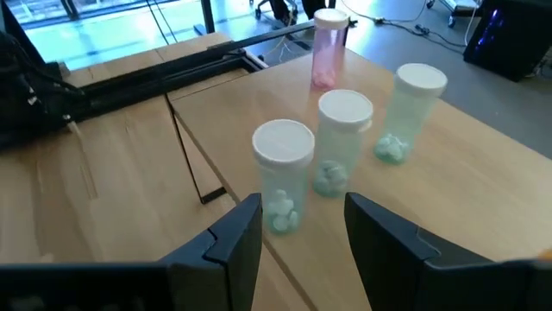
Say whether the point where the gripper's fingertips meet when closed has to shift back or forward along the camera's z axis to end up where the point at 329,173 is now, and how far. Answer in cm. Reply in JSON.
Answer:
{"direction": "forward", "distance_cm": 5.3}

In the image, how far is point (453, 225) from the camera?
0.162 meters

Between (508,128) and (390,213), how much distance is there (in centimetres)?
216.4

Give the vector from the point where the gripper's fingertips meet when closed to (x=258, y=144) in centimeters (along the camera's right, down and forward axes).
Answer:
(-2.0, -2.3, 0.8)

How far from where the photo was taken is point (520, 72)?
207.5 cm

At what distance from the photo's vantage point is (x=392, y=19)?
113.42 inches

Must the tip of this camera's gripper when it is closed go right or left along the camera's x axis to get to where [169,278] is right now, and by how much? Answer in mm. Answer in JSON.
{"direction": "left", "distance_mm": 25}

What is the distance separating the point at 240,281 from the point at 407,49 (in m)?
2.812

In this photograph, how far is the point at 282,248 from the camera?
0.149m

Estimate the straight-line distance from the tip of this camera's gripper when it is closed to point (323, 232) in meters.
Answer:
0.054

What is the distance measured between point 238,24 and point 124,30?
3.642 ft

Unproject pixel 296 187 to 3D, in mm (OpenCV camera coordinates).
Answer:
(7, 14, 127)

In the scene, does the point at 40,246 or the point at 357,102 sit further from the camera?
the point at 40,246

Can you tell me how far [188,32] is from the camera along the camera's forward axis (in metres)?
2.687

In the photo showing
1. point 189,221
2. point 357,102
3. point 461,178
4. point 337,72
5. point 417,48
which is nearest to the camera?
point 357,102

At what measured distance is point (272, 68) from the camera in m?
0.280

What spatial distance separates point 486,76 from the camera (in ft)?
7.069

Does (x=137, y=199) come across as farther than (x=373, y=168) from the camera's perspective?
Yes

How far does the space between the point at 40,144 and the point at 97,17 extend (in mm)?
3313

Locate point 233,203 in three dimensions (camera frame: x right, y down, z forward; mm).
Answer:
(-60, 59, 346)

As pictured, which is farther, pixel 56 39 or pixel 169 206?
pixel 56 39

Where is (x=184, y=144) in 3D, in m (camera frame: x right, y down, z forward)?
(-0.145, -0.017, 0.415)

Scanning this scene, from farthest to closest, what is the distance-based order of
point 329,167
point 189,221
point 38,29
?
point 38,29 → point 189,221 → point 329,167

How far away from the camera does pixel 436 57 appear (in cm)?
236.1

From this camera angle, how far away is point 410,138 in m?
0.179

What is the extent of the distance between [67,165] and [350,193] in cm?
42.6

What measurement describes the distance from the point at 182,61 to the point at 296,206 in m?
0.496
